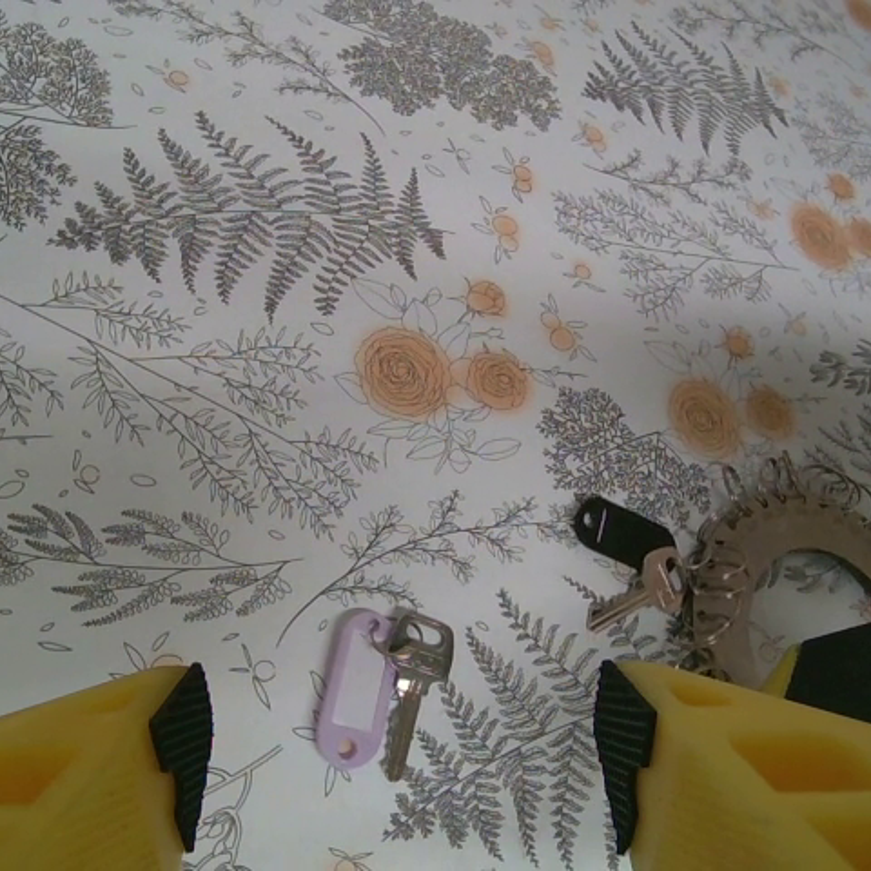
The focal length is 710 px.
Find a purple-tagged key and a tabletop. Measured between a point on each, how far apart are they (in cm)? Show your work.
Purple-tagged key: pixel (352, 690), depth ≈ 22.9 cm
Tabletop: pixel (260, 109), depth ≈ 30.8 cm
Gap across the image ≈ 23.0 cm
Depth gap = 30.8 - 22.9 = 7.9 cm
Distance = sqrt(gap across the image^2 + depth gap^2) = sqrt(23.0^2 + 7.9^2) = 24.3 cm
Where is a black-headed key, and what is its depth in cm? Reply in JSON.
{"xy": [625, 530], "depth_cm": 28.4}
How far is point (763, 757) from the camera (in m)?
0.072
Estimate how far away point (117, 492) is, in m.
0.229
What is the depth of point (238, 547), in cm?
23.5
